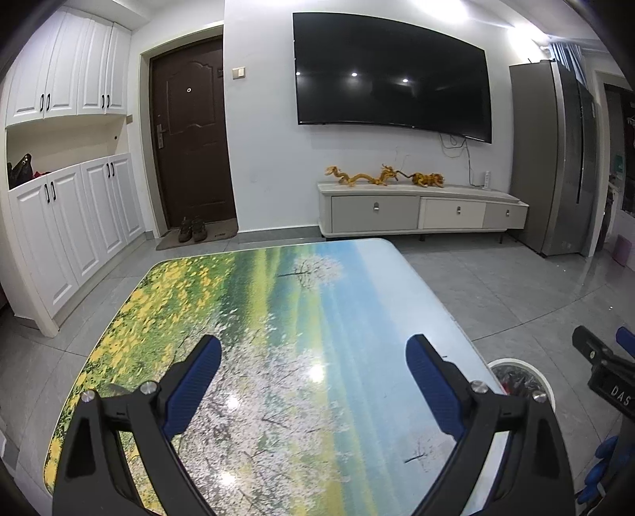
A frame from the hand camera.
Prompt: How far does the table seen at column 278, row 318 sit from the spot at pixel column 373, row 265, in m? Roughly is fine. Return JSON.
Response: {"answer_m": 0.2}

Prompt: How far does the spot at pixel column 106, row 280 sit from the spot at pixel column 437, row 214, in m? Roughly is fine. Return JSON.
Response: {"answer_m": 2.5}

Prompt: How far does the spot at pixel column 462, row 84 sit from the spot at pixel column 129, row 157, in m? Roughly is fine. Return JSON.
Response: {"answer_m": 2.9}

Prompt: How far does the spot at pixel column 477, row 93 sit from the spot at pixel column 240, row 157, in m? Roughly is fine. Return JSON.
Response: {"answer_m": 1.9}

Prompt: Estimate the camera's range to the spot at pixel column 129, row 157. (Unit: m) Roughly is fine. Return JSON.
Response: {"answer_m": 1.7}

Prompt: which is nearer, the table seen at column 278, row 318 or the spot at pixel column 462, row 84
Return JSON.
Response: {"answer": "table seen at column 278, row 318"}

Prompt: If I'm looking through this camera, how far away is the spot at pixel column 106, row 280, in m? Roughly is fine. Return JSON.
Response: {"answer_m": 1.4}

